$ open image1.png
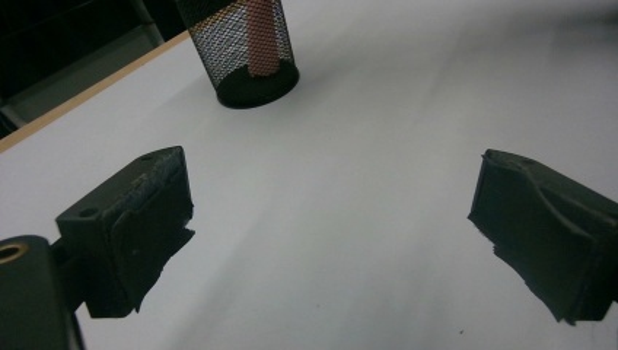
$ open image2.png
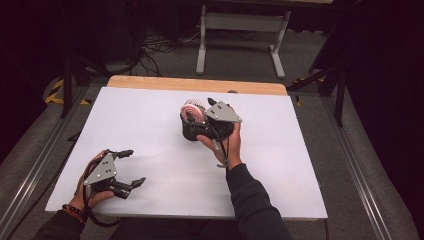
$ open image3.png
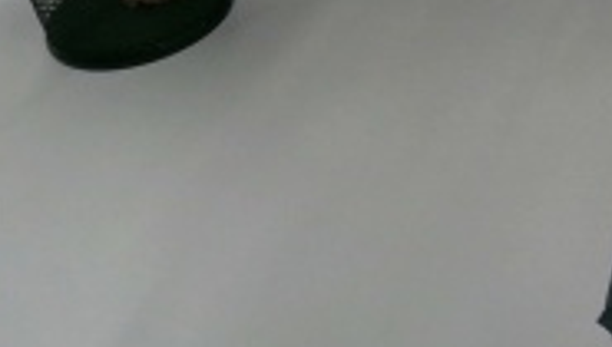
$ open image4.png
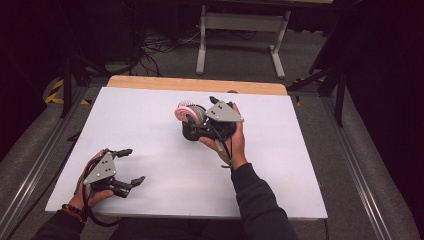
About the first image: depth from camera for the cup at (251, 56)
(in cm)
27.4 centimetres.
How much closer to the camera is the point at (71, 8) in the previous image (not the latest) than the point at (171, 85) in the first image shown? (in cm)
7.4 centimetres.
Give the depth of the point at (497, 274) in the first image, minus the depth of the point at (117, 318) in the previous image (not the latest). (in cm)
-4.9 centimetres.
